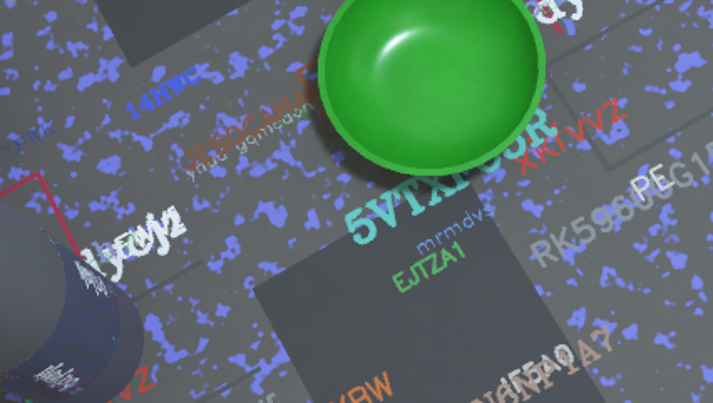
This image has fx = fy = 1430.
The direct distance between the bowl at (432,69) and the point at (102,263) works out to 16.8 cm.
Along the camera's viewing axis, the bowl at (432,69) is 62.7 cm out.
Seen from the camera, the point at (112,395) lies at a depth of 60.4 cm.
